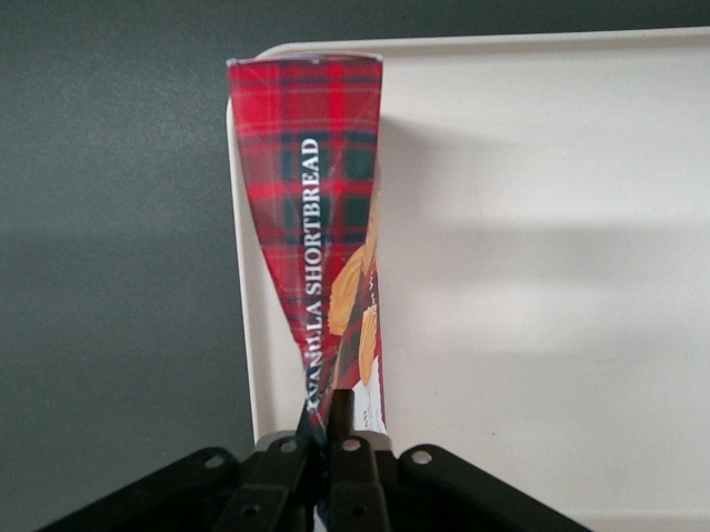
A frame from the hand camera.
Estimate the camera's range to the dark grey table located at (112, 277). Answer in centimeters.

23.4 centimeters

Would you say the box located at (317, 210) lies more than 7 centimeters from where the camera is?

Yep

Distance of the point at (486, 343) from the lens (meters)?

0.230 meters

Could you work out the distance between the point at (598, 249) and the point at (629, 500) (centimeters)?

15.1 centimeters

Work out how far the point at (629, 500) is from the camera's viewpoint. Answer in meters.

0.245 meters

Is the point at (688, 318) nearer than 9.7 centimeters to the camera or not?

Nope

